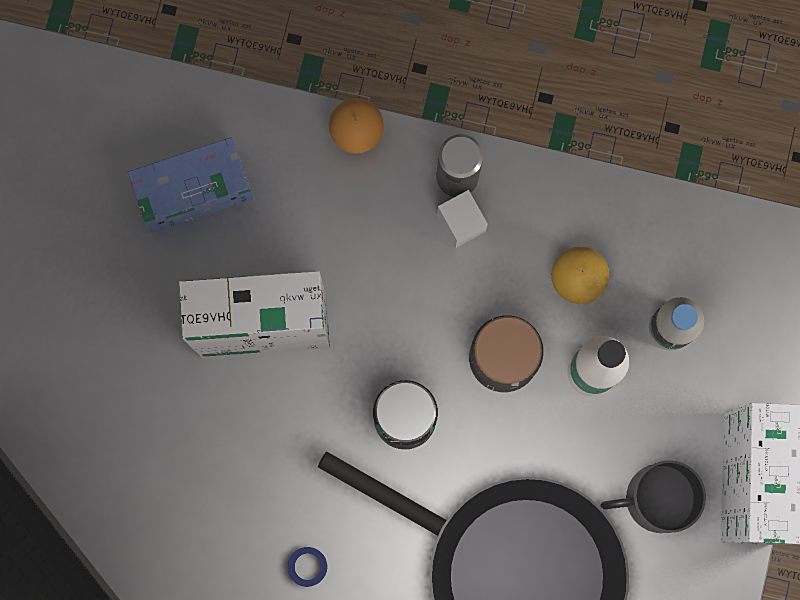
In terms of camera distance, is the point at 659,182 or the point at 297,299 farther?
the point at 659,182

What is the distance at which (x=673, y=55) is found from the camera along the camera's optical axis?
10.601 ft

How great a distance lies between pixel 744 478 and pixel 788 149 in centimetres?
115.5

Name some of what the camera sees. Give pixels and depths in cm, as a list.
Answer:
- jar (506, 353): 225.5 cm

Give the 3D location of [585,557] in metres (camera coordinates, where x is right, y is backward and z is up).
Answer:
(0.227, -2.318, -0.315)

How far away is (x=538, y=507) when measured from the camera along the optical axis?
7.630 ft

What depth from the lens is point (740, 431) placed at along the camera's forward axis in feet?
7.29

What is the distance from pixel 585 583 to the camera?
7.591 ft

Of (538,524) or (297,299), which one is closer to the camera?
(297,299)

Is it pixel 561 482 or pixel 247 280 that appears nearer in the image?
pixel 247 280

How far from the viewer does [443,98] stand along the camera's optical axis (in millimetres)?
3221

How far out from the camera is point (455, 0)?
127.70 inches

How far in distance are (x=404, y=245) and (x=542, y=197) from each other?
18.4 centimetres

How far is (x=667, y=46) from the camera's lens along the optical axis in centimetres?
323.3

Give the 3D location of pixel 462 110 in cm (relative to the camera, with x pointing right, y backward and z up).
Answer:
(10.6, -321.8, 32.2)

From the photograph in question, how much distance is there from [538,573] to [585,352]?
300 millimetres

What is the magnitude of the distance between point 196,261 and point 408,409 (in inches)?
13.76

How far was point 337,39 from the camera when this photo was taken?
3.23 metres
